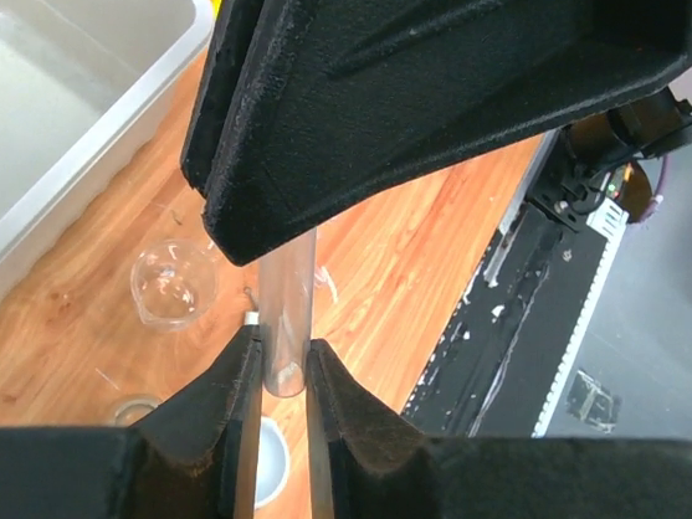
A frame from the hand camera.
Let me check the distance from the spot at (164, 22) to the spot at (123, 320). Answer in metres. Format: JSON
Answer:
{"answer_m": 0.21}
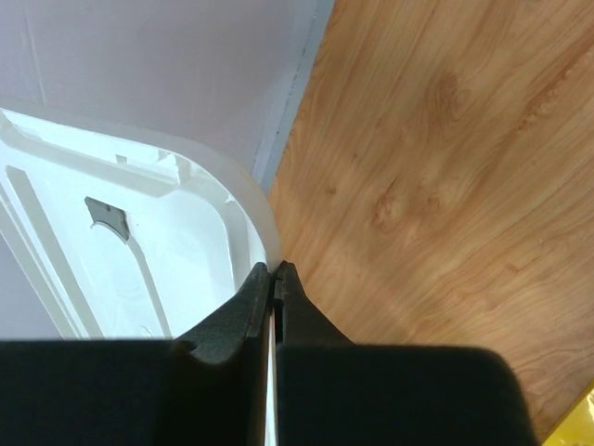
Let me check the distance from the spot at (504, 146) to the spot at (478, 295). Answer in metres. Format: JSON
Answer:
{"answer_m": 0.12}
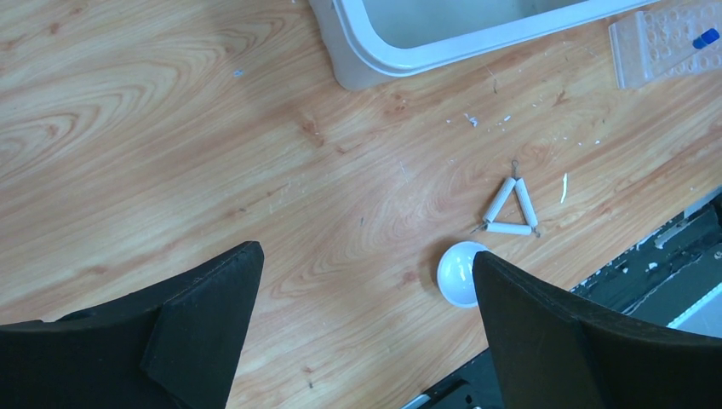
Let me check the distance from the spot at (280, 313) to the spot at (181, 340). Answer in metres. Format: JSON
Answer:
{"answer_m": 0.26}
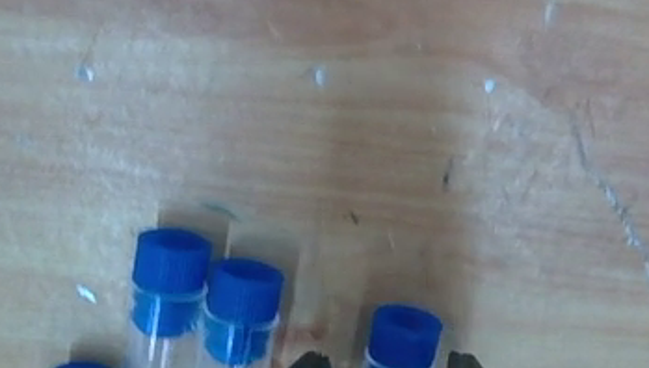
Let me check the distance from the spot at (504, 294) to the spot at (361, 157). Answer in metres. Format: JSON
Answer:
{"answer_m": 0.04}
